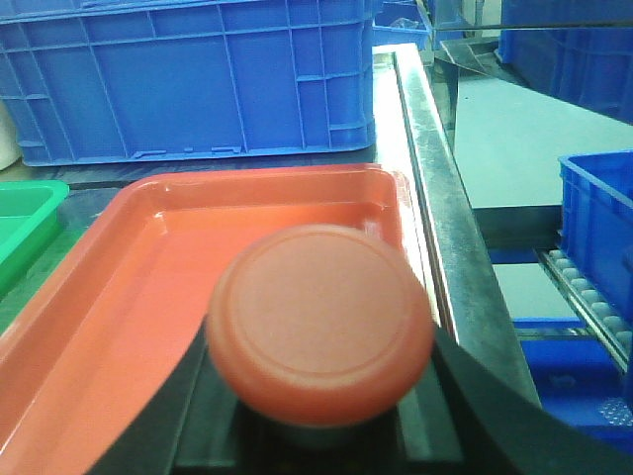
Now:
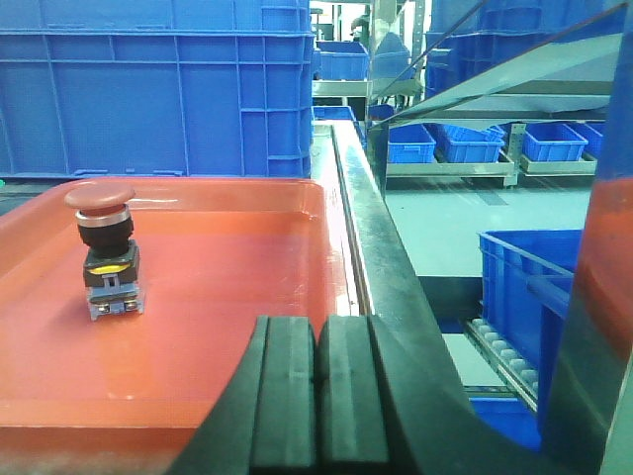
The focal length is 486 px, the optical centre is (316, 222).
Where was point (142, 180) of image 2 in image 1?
[203, 178]
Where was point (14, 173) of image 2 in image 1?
[75, 159]
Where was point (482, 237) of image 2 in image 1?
[564, 166]
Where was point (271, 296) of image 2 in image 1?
hidden
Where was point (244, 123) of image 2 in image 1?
[301, 93]
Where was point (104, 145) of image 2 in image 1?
[158, 127]
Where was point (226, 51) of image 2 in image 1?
[276, 16]
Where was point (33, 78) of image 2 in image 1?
[76, 63]
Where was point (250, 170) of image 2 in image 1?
[311, 142]
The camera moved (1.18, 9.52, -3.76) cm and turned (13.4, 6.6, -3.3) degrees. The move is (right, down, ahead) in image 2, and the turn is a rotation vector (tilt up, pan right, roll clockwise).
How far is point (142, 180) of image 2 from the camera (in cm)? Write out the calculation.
Match in image 1: (203, 178)
Lens distortion: small
Corrected for the turn = (203, 178) rotated by (-13.4, -6.6, 3.3) degrees = (141, 284)
Shift in y = 284 - 180 = 104 px
Pixels from centre = 284 - 222 = 62 px
Depth = (focal length · move down - pixels from centre · move ahead) / shift = (486 · 9.52 - 62 · (-3.76)) / 104 = (4626.72 - (-233.12)) / 104 = 4859.84 / 104 = 46.7 cm
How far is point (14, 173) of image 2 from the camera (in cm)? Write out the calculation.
Match in image 1: (75, 159)
Lens distortion: small
Corrected for the turn = (75, 159) rotated by (-13.4, -6.6, 3.3) degrees = (3, 257)
Shift in y = 257 - 173 = 84 px
Pixels from centre = 257 - 222 = 35 px
Depth = (focal length · move down - pixels from centre · move ahead) / shift = (486 · 9.52 - 35 · (-3.76)) / 84 = (4626.72 - (-131.6)) / 84 = 4758.32 / 84 = 56.6 cm
